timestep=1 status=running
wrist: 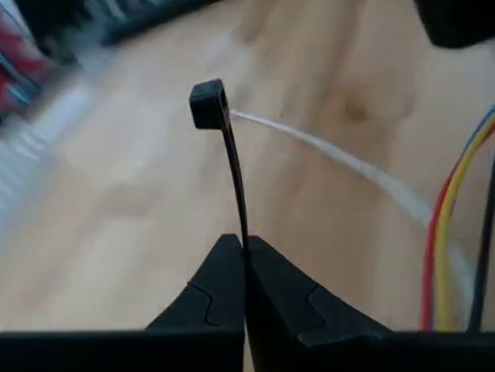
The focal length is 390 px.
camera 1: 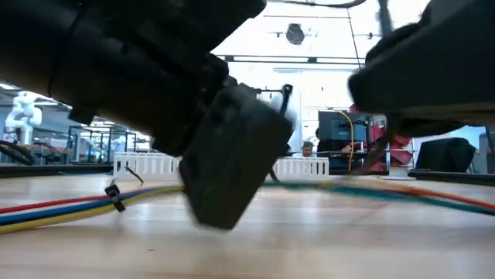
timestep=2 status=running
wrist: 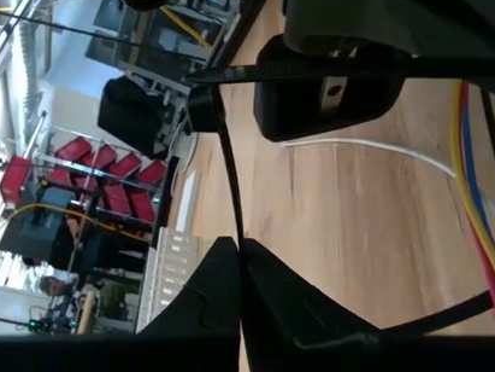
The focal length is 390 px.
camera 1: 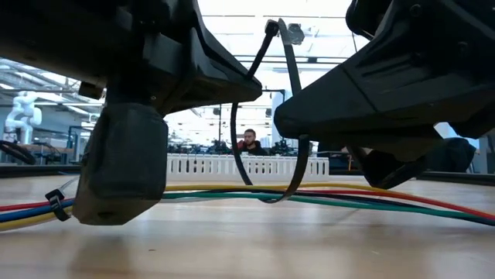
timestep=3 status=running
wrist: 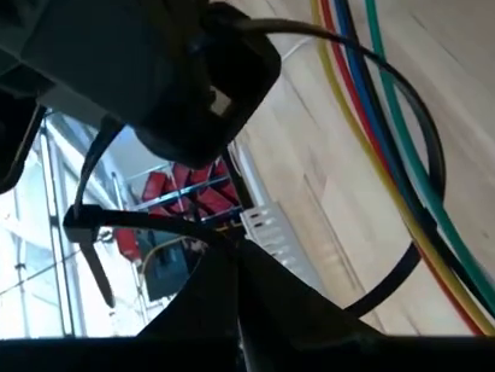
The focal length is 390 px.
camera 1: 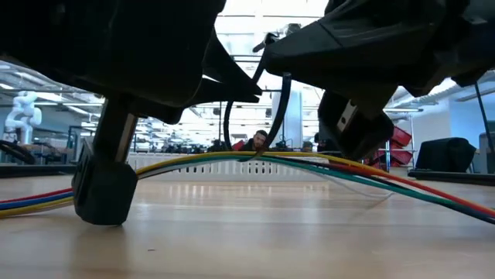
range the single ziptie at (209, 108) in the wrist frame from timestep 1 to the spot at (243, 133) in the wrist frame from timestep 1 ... 15.9 cm.
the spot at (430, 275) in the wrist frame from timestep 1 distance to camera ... 13.3 cm.
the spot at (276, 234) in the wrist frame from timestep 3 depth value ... 44.2 cm.
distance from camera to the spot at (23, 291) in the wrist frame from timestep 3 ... 301.0 cm.
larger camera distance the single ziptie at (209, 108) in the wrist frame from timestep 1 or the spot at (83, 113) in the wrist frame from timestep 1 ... The spot at (83, 113) in the wrist frame from timestep 1.
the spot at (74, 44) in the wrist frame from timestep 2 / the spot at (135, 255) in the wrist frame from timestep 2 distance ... 213.4 cm.
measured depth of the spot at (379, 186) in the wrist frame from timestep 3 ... 20.1 cm.
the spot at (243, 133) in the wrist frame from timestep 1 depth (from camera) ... 24.6 cm.
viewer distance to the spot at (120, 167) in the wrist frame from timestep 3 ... 377.8 cm.
